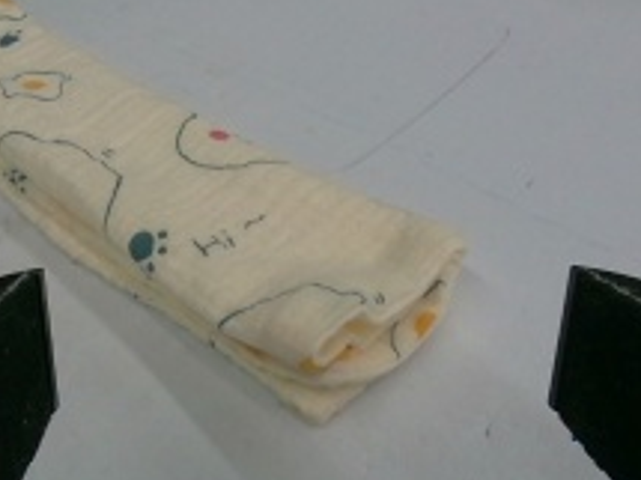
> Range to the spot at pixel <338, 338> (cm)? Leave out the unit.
16.9
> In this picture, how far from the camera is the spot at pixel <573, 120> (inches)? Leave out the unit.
10.3
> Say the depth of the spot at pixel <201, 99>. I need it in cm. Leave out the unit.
29.1
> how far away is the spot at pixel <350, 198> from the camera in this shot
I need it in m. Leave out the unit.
0.210
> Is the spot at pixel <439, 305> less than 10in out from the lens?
yep
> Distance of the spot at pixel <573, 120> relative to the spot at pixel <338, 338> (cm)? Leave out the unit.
14.6
